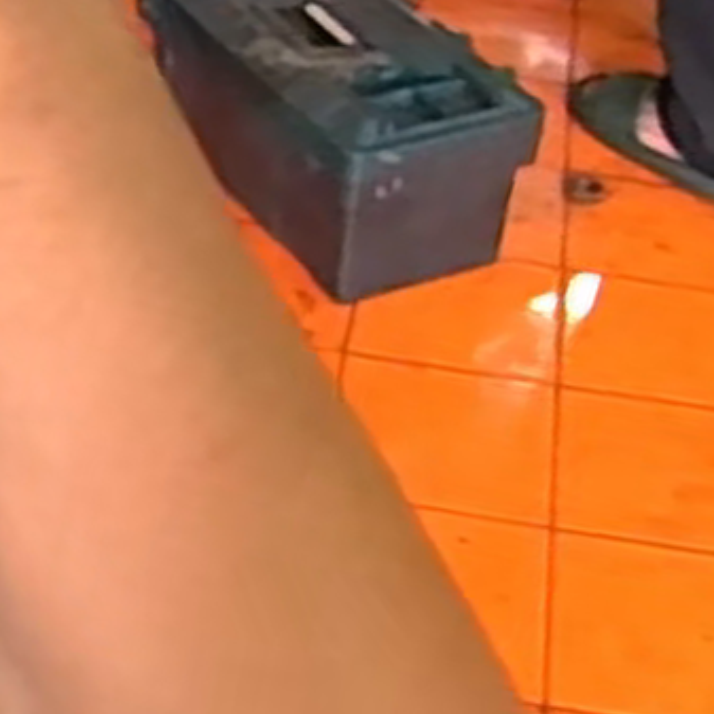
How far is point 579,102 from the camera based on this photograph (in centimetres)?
210.1

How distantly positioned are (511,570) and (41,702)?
1181 mm

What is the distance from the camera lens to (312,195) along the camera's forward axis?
66.50 inches

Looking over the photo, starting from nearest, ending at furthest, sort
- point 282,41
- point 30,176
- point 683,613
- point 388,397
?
point 30,176 → point 683,613 → point 388,397 → point 282,41

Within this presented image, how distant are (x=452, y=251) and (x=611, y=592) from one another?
0.458 m

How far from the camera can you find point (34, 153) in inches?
8.61

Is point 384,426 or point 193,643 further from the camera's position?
point 384,426

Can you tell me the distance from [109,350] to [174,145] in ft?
0.113

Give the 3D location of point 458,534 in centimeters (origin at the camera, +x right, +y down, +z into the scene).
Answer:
(8.6, 15.0, 143.5)

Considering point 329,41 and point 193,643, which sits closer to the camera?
point 193,643

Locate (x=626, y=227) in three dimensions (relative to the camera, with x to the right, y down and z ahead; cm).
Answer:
(30.3, -14.5, 193.1)

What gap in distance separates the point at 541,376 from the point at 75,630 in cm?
142.3

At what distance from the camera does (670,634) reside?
4.520 feet

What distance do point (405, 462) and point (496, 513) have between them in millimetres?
93

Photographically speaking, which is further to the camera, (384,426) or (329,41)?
(329,41)

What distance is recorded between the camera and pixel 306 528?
0.790ft

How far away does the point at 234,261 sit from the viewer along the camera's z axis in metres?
0.243

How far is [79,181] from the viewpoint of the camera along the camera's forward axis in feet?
0.728

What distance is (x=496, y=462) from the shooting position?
59.95 inches

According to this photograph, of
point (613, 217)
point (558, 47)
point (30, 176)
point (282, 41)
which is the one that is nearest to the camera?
point (30, 176)

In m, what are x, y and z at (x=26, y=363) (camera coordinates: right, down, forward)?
(-0.044, 0.001, 0.223)

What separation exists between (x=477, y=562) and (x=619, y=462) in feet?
0.873

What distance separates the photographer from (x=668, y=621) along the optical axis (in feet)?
4.572
